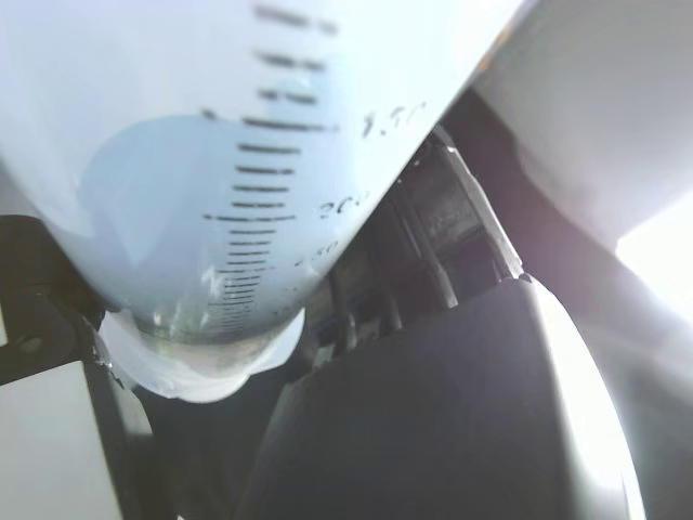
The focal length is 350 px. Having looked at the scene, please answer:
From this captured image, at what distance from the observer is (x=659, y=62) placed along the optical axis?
38.3 cm

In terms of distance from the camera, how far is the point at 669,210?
1.513 ft

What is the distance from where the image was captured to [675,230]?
472 mm

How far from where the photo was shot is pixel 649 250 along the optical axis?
50.8 centimetres

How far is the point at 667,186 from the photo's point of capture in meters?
0.447

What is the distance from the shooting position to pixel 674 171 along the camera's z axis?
43.5cm

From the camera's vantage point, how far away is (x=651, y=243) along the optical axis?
1.640 feet

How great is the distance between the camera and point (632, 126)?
42.8cm
